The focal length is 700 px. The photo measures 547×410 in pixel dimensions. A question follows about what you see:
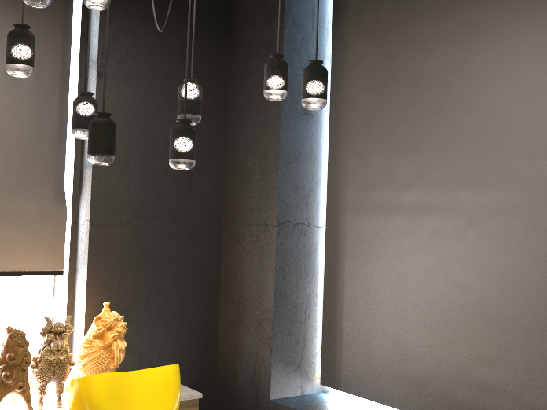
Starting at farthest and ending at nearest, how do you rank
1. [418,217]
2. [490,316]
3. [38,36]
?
[38,36] > [418,217] > [490,316]

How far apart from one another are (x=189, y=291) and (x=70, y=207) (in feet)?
3.57

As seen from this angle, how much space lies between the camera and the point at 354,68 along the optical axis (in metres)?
4.96

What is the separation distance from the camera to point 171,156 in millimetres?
3161

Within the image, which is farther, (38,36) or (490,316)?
(38,36)

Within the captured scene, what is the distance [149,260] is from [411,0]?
8.37 ft

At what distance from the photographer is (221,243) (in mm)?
5421

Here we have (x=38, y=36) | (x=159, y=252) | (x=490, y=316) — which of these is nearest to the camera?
(x=490, y=316)

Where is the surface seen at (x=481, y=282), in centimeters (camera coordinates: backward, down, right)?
(-406, 44, 119)

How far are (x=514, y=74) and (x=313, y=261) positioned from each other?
6.36 feet

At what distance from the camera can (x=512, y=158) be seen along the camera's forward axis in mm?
3937

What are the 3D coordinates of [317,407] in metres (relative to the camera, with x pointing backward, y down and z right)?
(-4.73, 1.36, 0.29)

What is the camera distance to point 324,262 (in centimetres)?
512

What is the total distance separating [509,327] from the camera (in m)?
3.91

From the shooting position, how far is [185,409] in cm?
478

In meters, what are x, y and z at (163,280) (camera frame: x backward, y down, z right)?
(-5.11, 0.55, -0.82)

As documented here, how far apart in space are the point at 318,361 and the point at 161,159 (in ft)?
6.18

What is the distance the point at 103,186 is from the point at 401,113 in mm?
2097

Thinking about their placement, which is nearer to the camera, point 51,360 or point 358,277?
point 51,360

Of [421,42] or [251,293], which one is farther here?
[251,293]

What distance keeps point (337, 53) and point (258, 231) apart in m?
1.42

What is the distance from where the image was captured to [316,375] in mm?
5118

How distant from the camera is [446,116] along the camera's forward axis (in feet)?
14.1
